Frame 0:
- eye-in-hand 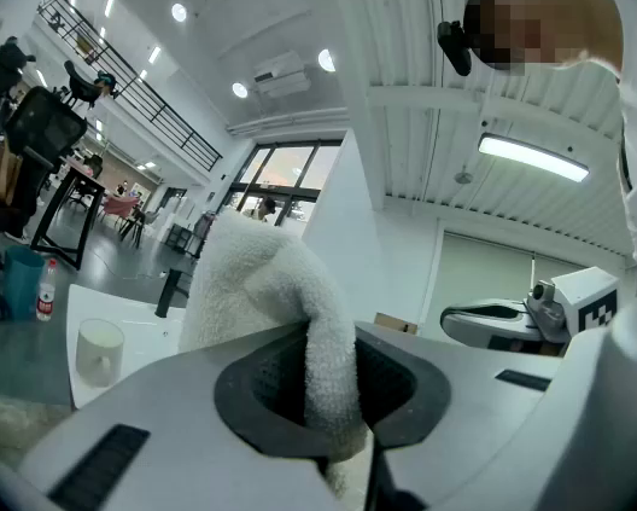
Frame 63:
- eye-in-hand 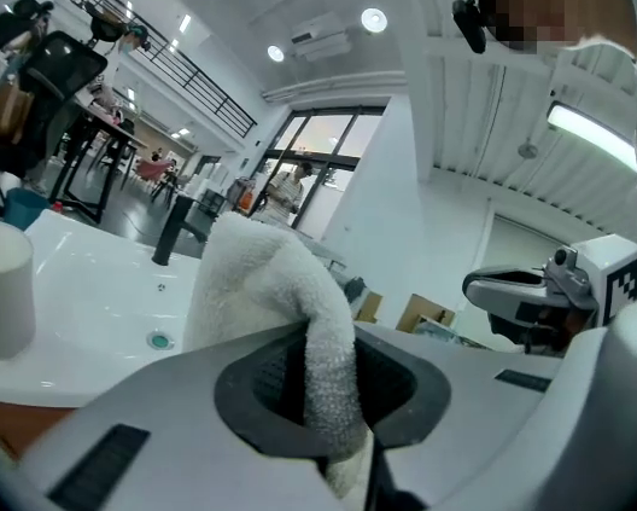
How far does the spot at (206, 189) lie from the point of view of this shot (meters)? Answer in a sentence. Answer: Measured from the camera, the spot at (206, 189) is 5.14 metres away.
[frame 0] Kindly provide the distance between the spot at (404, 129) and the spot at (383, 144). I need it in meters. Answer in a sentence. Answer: A straight line from the spot at (404, 129) to the spot at (383, 144) would be 0.38 metres long.
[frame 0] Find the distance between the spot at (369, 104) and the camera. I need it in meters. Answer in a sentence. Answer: The camera is separated from the spot at (369, 104) by 1.41 metres.
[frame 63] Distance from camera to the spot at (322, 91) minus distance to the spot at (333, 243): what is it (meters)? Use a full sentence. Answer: The depth of the spot at (322, 91) minus the depth of the spot at (333, 243) comes out to 0.89 metres.
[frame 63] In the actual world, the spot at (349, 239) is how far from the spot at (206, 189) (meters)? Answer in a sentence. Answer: Measured in 3D, the distance from the spot at (349, 239) to the spot at (206, 189) is 4.95 metres.
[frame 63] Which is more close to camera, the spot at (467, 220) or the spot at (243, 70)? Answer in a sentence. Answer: Of the spot at (243, 70) and the spot at (467, 220), the one nearer the lens is the spot at (467, 220).
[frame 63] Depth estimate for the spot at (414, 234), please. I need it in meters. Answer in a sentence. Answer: Judging by eye, the spot at (414, 234) is 2.68 metres from the camera.
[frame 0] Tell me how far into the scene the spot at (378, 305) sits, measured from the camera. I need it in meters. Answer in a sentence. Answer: Looking through the camera, the spot at (378, 305) is about 2.93 metres away.
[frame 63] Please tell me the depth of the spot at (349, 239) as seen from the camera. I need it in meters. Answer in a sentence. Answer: In camera coordinates, the spot at (349, 239) has a depth of 3.15 metres.
